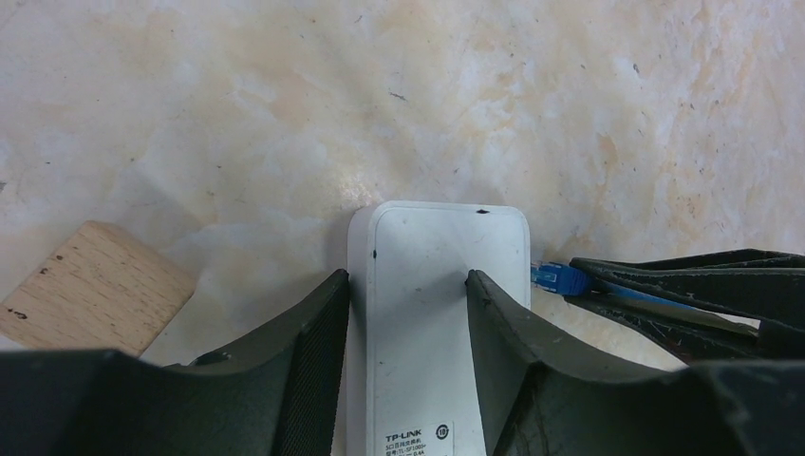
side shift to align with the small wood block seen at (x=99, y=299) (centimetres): left: 7
